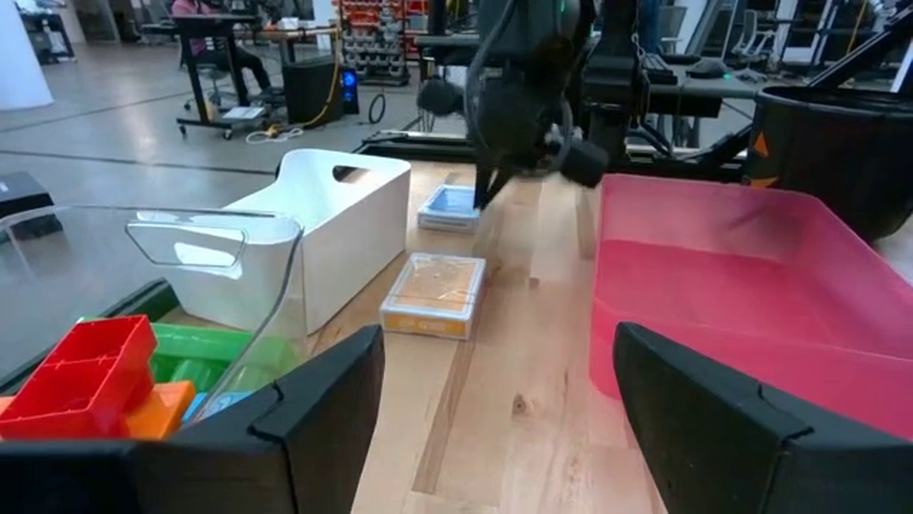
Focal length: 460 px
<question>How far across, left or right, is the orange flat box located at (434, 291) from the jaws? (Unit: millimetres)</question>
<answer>For the orange flat box located at (434, 291): 31 millimetres left.</answer>
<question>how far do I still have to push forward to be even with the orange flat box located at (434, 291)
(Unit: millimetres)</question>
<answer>228 millimetres.</answer>
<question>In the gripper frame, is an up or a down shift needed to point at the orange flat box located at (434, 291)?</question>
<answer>To aim directly at the orange flat box located at (434, 291), the end effector must shift, in its own frame, down.</answer>
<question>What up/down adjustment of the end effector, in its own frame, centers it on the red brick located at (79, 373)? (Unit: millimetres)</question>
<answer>The TCP, moving up or down in the gripper's own frame to center on the red brick located at (79, 373), needs to go 57 millimetres down.</answer>
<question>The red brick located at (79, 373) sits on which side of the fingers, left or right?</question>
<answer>Left, as far as I can tell.</answer>
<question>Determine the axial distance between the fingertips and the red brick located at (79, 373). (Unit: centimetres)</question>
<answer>About 7.1 centimetres, forward only.</answer>
